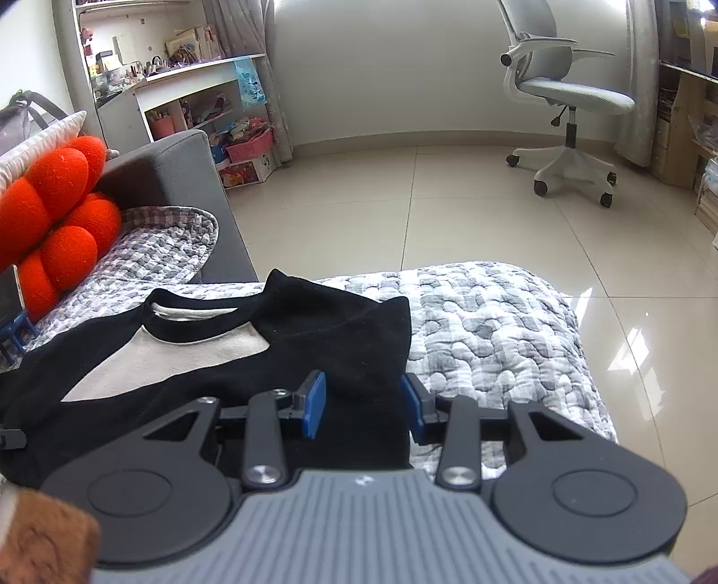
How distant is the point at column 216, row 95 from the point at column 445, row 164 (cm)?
131.9
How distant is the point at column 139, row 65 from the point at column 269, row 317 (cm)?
175.8
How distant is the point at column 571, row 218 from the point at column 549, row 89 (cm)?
51.3
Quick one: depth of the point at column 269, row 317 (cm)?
25.5
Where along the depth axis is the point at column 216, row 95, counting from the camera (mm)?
1495
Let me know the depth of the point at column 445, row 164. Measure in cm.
153.5
